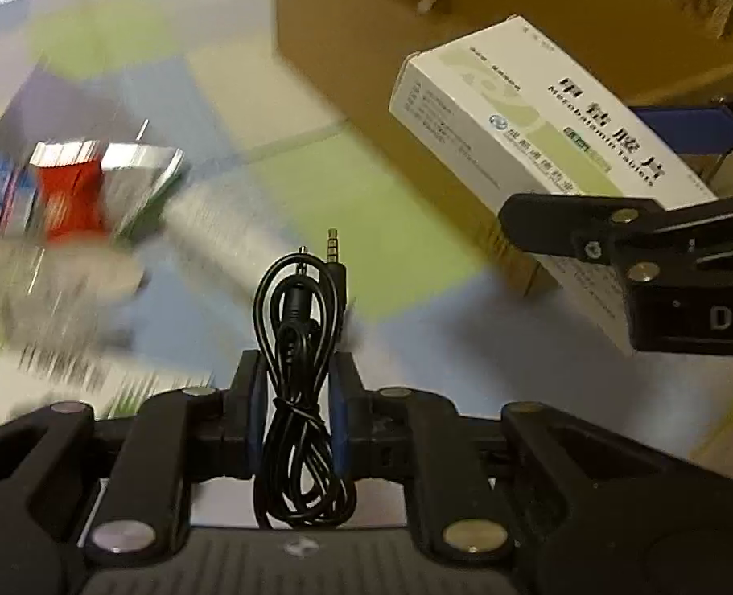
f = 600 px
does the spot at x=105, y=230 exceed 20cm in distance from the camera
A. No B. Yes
B
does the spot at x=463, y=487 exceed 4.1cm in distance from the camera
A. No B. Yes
B
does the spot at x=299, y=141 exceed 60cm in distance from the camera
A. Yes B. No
B
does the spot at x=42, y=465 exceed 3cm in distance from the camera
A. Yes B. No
A
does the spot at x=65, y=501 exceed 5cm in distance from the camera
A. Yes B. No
A
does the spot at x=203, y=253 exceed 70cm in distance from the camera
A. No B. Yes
A
